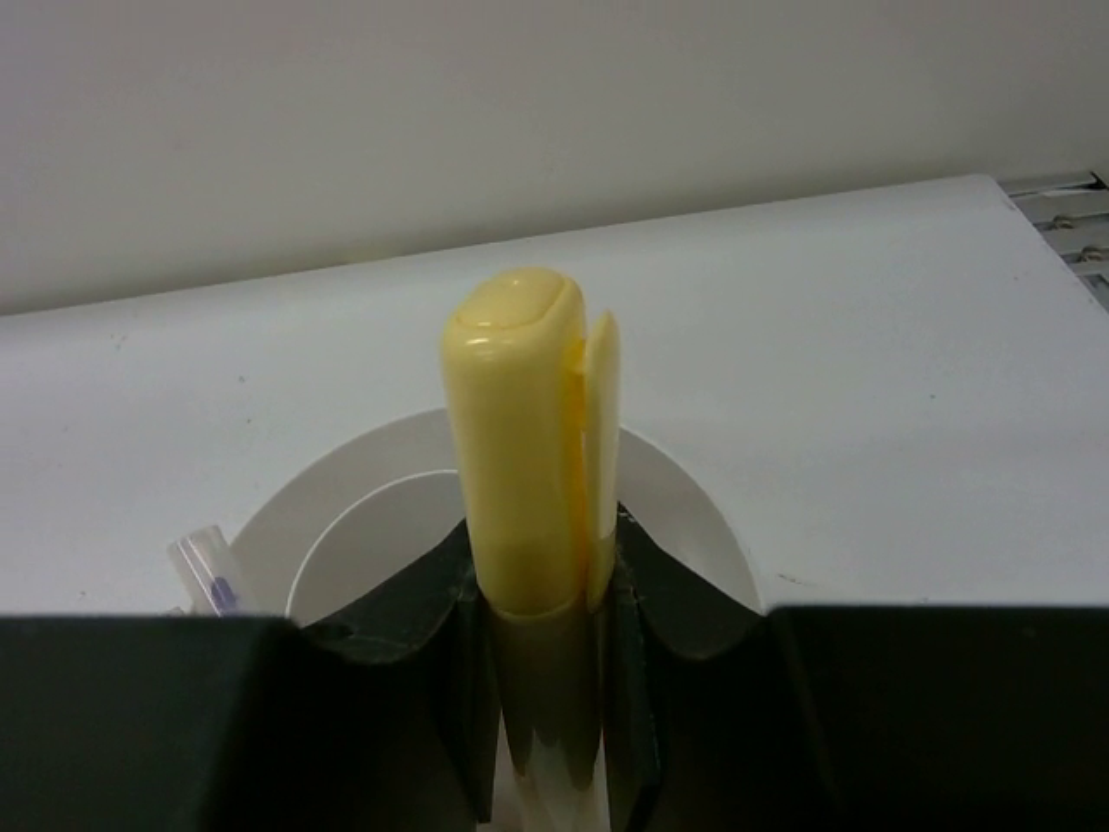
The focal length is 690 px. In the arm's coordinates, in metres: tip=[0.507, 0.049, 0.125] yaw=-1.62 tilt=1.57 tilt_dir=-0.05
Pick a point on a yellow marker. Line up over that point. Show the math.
Yellow marker: pixel (520, 435)
Spot straight below the gripper: (597, 699)
Offset right in the picture ~ 0.004 m
Offset up in the picture ~ -0.029 m (measured in the arm's xy plane; from this camera angle, the point appears above the landing spot)
Picture right, in the arm's axes = (cos(yaw), sin(yaw)) = (cos(-1.62), sin(-1.62)) = (-0.049, -0.999)
Picture up, in the arm's axes = (-sin(yaw), cos(yaw)) = (0.999, -0.049)
Move = offset right * picture right + offset up * picture up = 0.004 * (-0.049, -0.999) + (-0.029) * (0.999, -0.049) = (-0.029, -0.003) m
Goal = tip + move = (0.507, 0.049) + (-0.029, -0.003) = (0.478, 0.046) m
Length of the move = sqrt((-0.029)**2 + (-0.003)**2) = 0.029 m
Already lined up (within 0.02 m)? 0.029 >= 0.02, so no
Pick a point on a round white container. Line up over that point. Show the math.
Round white container: pixel (704, 520)
Spot straight below the gripper: (597, 699)
Offset right in the picture ~ 0.036 m
Offset up in the picture ~ 0.017 m
Picture right, in the arm's axes = (cos(yaw), sin(yaw)) = (cos(-1.62), sin(-1.62)) = (-0.049, -0.999)
Picture up, in the arm's axes = (-sin(yaw), cos(yaw)) = (0.999, -0.049)
Move = offset right * picture right + offset up * picture up = 0.036 * (-0.049, -0.999) + 0.017 * (0.999, -0.049) = (0.015, -0.037) m
Goal = tip + move = (0.507, 0.049) + (0.015, -0.037) = (0.522, 0.012) m
Length of the move = sqrt(0.015**2 + (-0.037)**2) = 0.040 m
Already lined up (within 0.02 m)? 0.040 >= 0.02, so no
